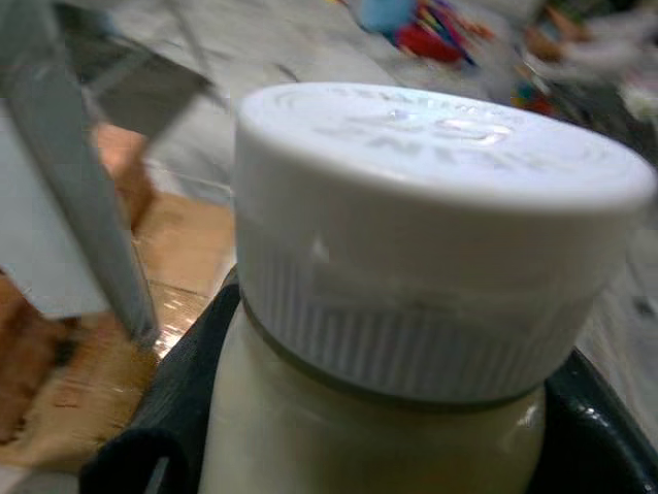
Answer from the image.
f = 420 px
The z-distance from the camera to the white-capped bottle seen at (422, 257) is 2.2 inches.
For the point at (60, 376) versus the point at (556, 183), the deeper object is the point at (60, 376).
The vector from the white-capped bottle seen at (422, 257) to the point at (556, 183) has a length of 0.9 inches.
